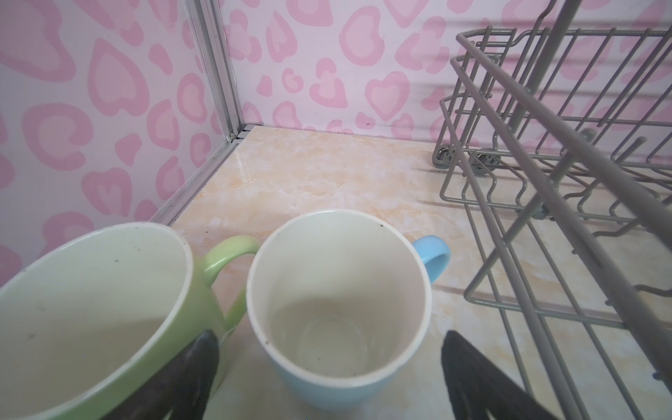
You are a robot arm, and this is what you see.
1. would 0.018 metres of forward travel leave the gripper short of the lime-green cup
Yes
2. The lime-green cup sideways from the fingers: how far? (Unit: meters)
0.131 left
